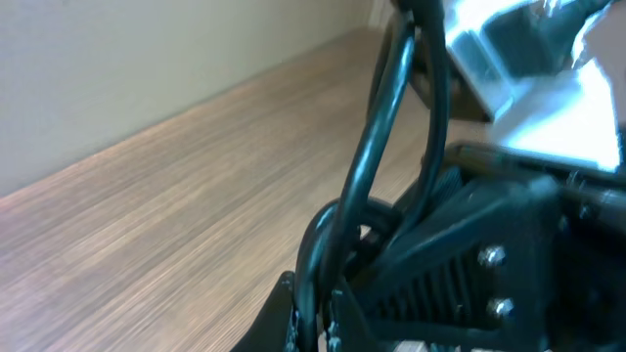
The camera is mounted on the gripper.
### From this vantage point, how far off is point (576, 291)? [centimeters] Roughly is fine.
The camera is 11cm from point (576, 291).

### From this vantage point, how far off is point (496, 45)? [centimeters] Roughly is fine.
The camera is 10cm from point (496, 45).

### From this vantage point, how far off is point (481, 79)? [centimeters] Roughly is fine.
The camera is 11cm from point (481, 79).

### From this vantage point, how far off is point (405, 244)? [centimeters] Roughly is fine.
The camera is 11cm from point (405, 244).

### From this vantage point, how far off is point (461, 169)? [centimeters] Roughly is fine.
The camera is 13cm from point (461, 169).

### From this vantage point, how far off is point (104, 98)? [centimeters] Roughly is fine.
The camera is 45cm from point (104, 98).

